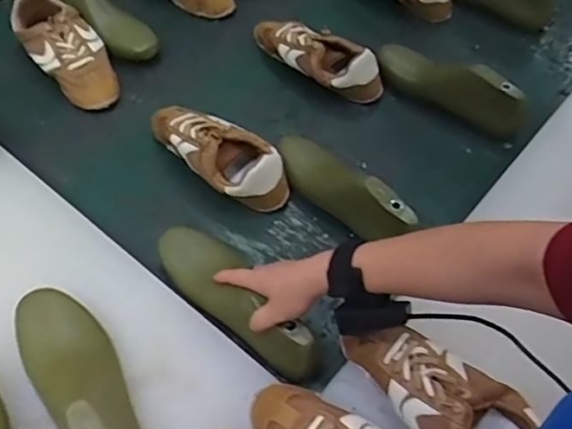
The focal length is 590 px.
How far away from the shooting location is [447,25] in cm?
105.9

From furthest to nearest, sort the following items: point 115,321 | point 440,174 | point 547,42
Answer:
1. point 547,42
2. point 440,174
3. point 115,321

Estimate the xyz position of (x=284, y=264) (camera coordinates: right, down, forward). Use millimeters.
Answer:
(-2, 50, 591)

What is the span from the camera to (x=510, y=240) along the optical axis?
0.431 meters

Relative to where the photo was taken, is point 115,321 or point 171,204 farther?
point 171,204

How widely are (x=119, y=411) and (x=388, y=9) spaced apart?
2.833ft

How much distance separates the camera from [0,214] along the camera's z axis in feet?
2.321

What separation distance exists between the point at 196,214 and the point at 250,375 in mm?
240

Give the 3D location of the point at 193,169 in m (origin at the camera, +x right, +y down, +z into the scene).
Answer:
(-0.123, -0.060, 0.785)

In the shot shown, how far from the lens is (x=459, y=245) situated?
0.450m

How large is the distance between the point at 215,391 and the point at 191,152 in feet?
1.036

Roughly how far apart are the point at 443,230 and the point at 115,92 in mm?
602

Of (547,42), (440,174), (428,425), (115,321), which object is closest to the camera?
(428,425)

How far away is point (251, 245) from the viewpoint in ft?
2.475

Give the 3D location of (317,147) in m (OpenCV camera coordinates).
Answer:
(0.043, -0.092, 0.808)

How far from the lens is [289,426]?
55.4cm

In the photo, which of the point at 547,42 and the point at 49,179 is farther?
the point at 547,42

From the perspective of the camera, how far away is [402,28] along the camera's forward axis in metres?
1.126

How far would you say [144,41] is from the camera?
925 mm

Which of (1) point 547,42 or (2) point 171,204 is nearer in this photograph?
(2) point 171,204

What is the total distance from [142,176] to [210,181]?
102mm

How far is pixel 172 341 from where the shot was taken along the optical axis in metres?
0.629

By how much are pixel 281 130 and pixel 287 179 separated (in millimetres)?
117
